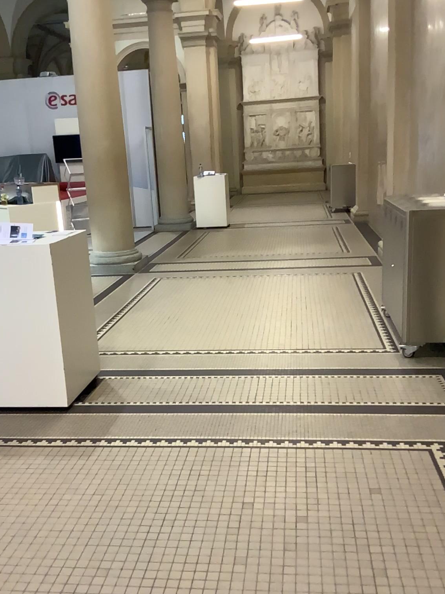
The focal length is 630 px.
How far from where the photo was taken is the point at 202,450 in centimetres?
313

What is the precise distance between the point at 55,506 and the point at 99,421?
0.88m

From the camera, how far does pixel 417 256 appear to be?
13.4 feet

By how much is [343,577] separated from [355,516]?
1.26 feet

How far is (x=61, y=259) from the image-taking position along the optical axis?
11.8 feet

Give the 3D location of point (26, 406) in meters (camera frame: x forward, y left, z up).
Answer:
(3.70, 1.16, -0.65)

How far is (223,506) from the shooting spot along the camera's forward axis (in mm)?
2623

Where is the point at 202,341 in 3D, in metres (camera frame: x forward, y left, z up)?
(4.80, 0.15, -0.34)

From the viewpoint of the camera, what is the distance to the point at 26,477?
2933mm

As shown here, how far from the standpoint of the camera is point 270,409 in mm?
3577

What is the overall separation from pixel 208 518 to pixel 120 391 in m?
1.54

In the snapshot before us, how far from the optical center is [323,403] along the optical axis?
362cm

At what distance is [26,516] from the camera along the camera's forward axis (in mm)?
2617

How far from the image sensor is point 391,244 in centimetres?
426

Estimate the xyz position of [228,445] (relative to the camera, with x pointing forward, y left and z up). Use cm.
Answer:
(318, -3, -75)

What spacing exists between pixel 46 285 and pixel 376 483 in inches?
80.0

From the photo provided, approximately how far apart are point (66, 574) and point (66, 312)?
5.65 feet

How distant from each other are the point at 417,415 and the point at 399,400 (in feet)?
0.68
